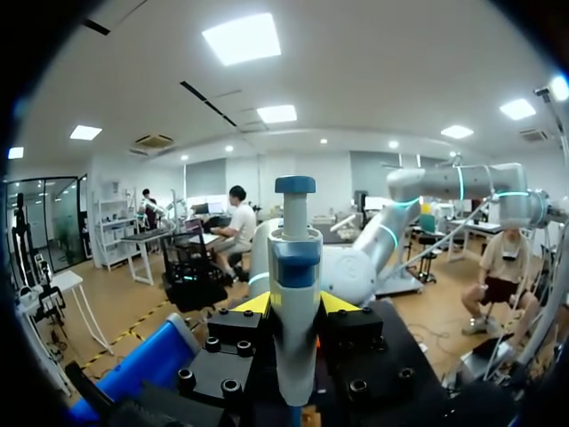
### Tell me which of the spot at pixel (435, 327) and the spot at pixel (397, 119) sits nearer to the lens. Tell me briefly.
Going with the spot at pixel (435, 327).

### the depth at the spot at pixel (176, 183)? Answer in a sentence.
The depth is 5.40 metres.

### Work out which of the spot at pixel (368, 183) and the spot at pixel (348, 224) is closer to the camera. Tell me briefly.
Going with the spot at pixel (348, 224).

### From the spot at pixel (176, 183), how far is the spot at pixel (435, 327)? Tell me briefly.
Estimated: 7.13 metres.

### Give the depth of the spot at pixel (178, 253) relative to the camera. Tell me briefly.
Maybe 1.51 metres.

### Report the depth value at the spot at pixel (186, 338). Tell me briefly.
Around 0.22 metres.

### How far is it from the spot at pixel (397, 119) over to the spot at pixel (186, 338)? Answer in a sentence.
The distance is about 3.90 metres.

